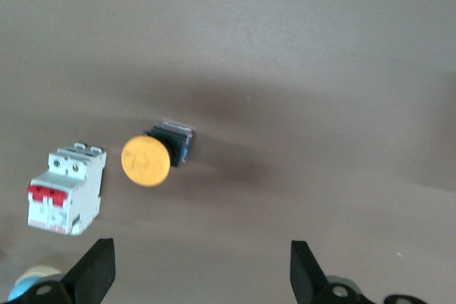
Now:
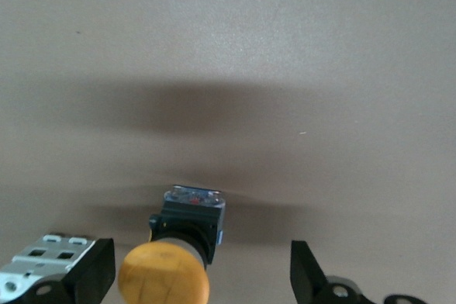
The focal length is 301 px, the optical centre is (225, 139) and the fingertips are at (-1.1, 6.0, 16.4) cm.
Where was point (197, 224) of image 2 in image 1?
[170, 139]
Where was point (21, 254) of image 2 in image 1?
[62, 148]
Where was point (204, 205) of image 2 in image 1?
[178, 133]
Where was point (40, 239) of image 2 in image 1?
[73, 144]
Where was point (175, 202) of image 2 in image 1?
[161, 128]
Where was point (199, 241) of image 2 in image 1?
[170, 146]
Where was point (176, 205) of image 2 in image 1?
[161, 129]
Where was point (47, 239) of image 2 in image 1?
[77, 145]
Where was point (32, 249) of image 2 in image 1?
[68, 148]
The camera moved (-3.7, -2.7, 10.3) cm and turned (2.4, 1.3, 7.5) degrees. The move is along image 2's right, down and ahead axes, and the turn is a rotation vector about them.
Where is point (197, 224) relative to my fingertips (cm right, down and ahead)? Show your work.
Same point in image 1: (170, 139)
Lens distortion: small
With the camera's turn undone = (170, 139) rotated by (-2.4, -1.3, -7.5) degrees = (164, 159)
Shift in y = 159 - 224 = -65 px
Pixels from centre = 159 - 139 = 20 px
Depth = (focal length * move down - pixels from centre * move ahead) / shift = (301 * (-2.7) - 20 * 10.3) / (-65) = (-812.7 - 206) / (-65) = -1018.7 / (-65) = 15.7 cm
Right of the camera = (x - centre x) * depth / focal length = (197 - 225) * 15.7 / 301 = -1.5 cm
Down from the camera = (y - centre y) * depth / focal length = (224 - 139) * 15.7 / 301 = 4.4 cm
From the fingertips = (right, down, depth) - fingertips = (-1.5, 4.4, 15.7) - (-1.1, 6.0, 16.4) = (-0.4, -1.6, -0.7) cm
Between the fingers? maybe
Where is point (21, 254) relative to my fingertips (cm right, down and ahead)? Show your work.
Same point in image 1: (62, 148)
Lens distortion: small
With the camera's turn undone = (62, 148) rotated by (-2.4, -1.3, -7.5) degrees = (56, 183)
Shift in y = 183 - 254 = -71 px
Pixels from centre = 183 - 139 = 44 px
Depth = (focal length * move down - pixels from centre * move ahead) / shift = (301 * (-2.7) - 44 * 10.3) / (-71) = (-812.7 - 453.2) / (-71) = -1265.9 / (-71) = 17.8 cm
Right of the camera ~ -12.2 cm
Down from the camera ~ 7.0 cm
From the fingertips = (right, down, depth) - fingertips = (-12.2, 7.0, 17.8) - (-1.1, 6.0, 16.4) = (-11.1, 1.0, 1.4) cm
Between the fingers? no
